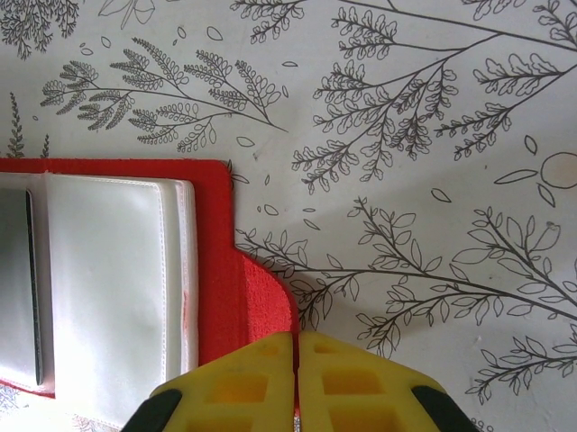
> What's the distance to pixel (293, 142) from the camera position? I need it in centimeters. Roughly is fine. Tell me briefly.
About 11 cm.
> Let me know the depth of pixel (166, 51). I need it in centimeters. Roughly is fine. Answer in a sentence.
It's 12 cm away.
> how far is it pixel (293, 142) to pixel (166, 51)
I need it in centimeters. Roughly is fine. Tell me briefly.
Somewhere around 6 cm.
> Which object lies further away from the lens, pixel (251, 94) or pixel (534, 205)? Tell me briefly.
Pixel (251, 94), by depth.
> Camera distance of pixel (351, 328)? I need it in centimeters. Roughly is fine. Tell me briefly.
Looks like 11 cm.
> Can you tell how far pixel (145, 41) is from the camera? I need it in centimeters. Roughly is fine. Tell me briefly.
12 cm.
